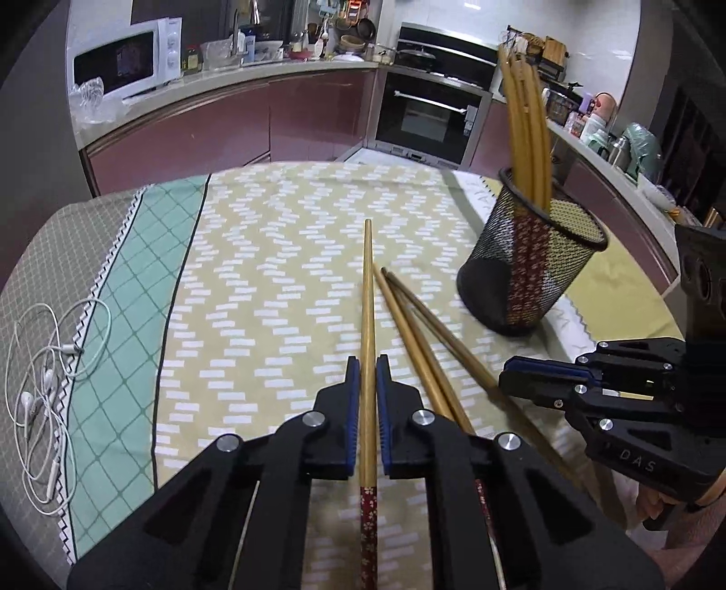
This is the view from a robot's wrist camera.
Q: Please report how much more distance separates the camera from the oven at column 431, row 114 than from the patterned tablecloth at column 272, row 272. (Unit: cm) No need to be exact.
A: 164 cm
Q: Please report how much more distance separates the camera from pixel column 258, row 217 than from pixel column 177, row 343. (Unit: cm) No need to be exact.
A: 8 cm
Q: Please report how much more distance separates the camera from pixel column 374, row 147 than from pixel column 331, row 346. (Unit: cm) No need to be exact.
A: 202 cm
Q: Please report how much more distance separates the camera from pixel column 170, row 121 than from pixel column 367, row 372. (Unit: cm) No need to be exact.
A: 36 cm
